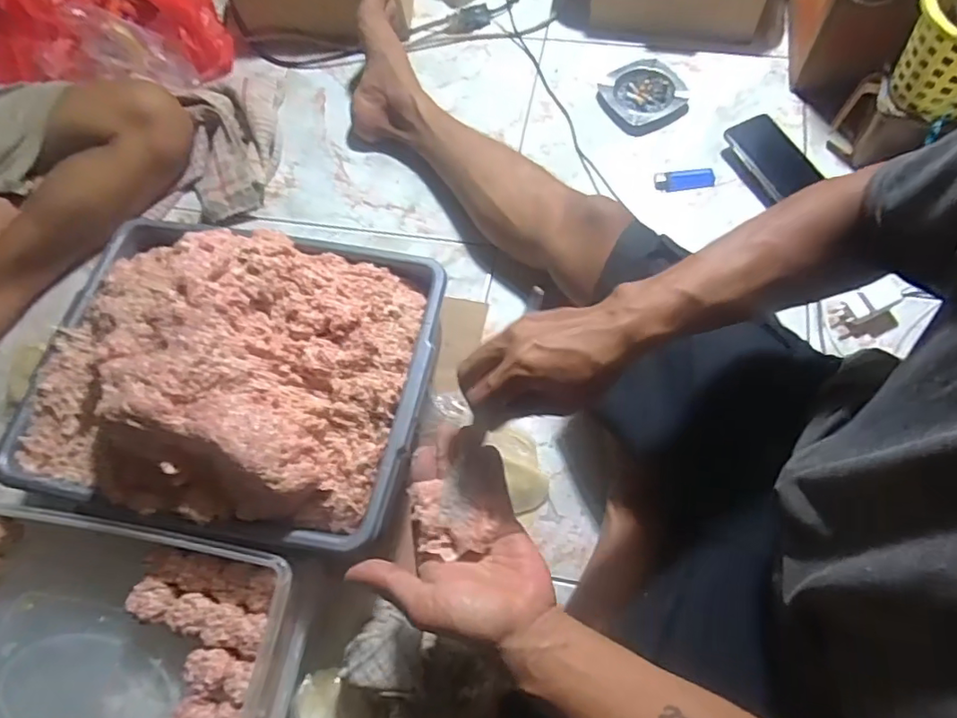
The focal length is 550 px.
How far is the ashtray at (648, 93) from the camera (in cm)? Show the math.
Opposite edges: (607, 115), (679, 77)
Actual size: about 12.2 cm
Size in the image = sqrt((679 - 607)^2 + (115 - 77)^2) = 81 px
Depth = focal length * actual size / size in the image = 550 * 12.2 / 81 = 82.8 cm
